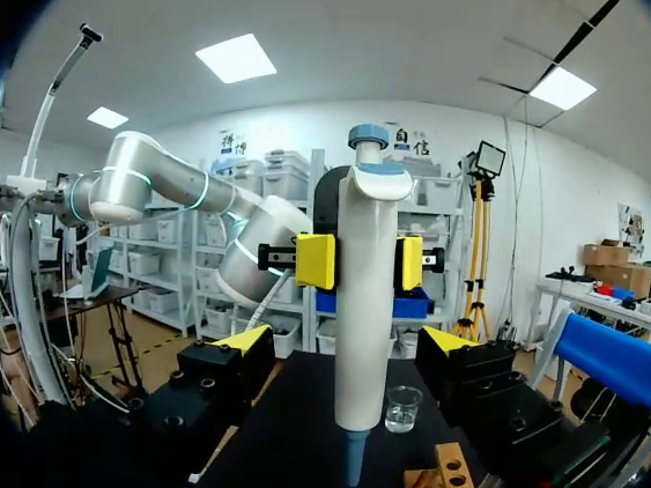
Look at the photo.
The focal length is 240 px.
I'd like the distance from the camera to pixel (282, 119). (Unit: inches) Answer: 97.5 inches
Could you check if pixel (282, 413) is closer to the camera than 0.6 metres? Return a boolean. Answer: true
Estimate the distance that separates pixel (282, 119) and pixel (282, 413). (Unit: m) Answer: 2.732 metres
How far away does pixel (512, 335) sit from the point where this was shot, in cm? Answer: 197.4 centimetres
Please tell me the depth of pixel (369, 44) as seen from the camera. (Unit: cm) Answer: 142.1 centimetres
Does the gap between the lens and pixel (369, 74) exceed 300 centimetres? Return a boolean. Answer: false
